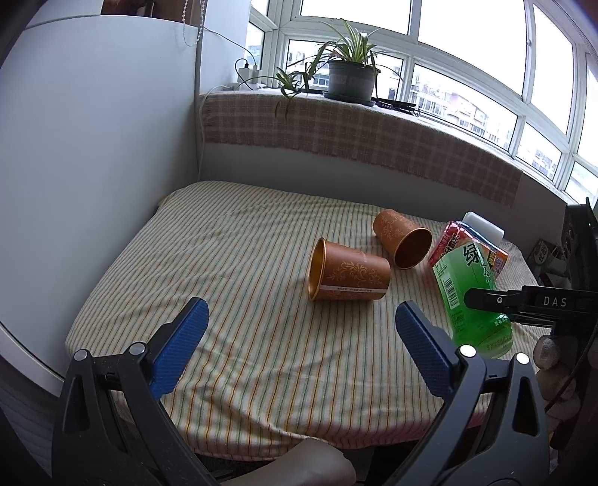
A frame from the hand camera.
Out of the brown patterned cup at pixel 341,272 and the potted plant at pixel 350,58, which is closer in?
the brown patterned cup
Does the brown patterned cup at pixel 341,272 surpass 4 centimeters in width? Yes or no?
yes
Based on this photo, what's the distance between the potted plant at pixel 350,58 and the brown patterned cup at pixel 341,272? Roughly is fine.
roughly 56 centimeters
